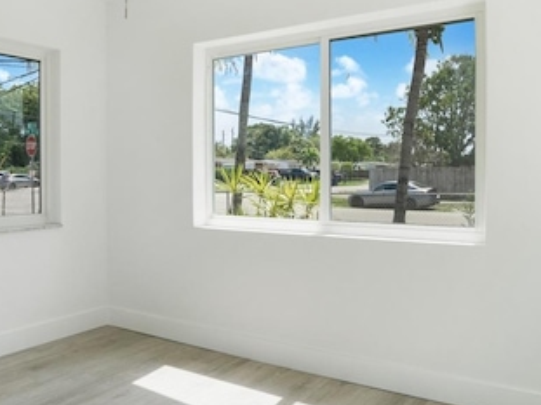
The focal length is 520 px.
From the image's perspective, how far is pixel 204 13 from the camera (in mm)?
3583

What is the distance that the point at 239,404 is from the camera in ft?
9.47

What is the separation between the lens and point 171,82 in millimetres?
3784

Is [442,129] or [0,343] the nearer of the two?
[442,129]

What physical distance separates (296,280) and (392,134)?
109 centimetres

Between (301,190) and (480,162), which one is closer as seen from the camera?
(480,162)

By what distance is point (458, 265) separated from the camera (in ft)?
9.25

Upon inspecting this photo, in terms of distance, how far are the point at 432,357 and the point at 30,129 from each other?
3.15 metres

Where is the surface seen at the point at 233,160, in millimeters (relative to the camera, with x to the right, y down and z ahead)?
(-272, -319, 3812)

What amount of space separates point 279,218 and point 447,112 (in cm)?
131

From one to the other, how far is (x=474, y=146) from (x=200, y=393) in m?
2.05

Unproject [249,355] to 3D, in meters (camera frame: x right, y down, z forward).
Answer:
(-0.14, 1.00, 3.55)

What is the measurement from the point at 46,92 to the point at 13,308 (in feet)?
5.25

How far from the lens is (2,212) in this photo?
3.72m

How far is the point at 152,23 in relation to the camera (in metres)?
3.85

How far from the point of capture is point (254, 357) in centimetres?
352

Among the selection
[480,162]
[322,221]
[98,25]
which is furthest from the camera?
[98,25]

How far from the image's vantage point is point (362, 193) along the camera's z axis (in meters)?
3.29

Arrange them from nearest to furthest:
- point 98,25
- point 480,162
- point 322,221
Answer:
point 480,162, point 322,221, point 98,25

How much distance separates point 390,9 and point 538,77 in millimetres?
872

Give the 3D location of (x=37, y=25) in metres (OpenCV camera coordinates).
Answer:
(-1.70, -1.30, 3.63)

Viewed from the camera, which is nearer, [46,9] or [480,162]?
[480,162]

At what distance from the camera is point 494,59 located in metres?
2.64
